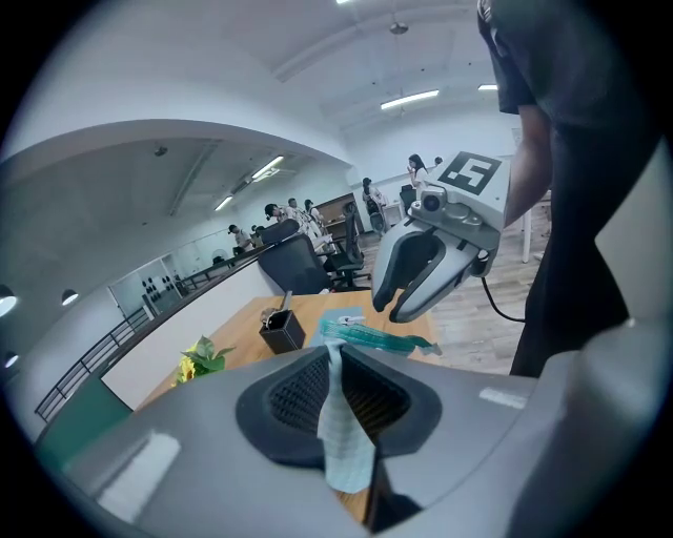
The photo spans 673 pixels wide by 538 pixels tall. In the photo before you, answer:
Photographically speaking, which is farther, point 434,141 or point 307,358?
point 434,141

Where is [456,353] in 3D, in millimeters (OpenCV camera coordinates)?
(860, 612, 894)

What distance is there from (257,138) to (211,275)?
2967mm

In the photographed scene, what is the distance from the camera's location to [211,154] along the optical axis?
95.88 inches

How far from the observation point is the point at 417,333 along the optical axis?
0.38m

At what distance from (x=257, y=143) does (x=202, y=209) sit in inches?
192.76

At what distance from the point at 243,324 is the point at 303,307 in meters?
0.34

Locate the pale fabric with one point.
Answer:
(342, 421)

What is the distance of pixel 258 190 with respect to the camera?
4906mm

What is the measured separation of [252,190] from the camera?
493.0 cm

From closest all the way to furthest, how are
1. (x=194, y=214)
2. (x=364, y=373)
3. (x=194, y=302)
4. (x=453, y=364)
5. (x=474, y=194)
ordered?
1. (x=364, y=373)
2. (x=474, y=194)
3. (x=194, y=302)
4. (x=453, y=364)
5. (x=194, y=214)

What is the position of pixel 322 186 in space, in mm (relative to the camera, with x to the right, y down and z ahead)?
(-442, -2534, 4580)

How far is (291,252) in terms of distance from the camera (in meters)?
1.26

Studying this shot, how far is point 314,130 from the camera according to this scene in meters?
2.30

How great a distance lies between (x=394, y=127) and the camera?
320.1 centimetres

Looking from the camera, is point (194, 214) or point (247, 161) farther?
point (194, 214)

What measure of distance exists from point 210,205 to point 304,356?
6829mm

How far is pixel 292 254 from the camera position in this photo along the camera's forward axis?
1264mm
